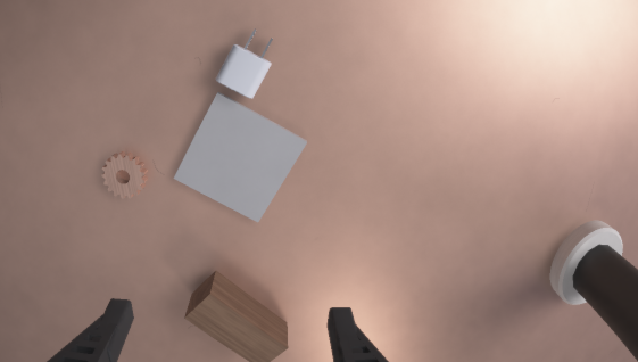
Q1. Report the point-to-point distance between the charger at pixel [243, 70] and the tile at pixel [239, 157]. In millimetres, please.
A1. About 66 mm

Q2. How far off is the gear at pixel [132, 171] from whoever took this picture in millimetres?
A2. About 289 mm

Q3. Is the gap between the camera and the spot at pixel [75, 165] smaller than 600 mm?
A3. Yes

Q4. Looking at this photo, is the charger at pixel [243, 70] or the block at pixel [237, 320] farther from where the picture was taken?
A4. The block

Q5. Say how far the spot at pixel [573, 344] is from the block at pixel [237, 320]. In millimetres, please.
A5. About 408 mm

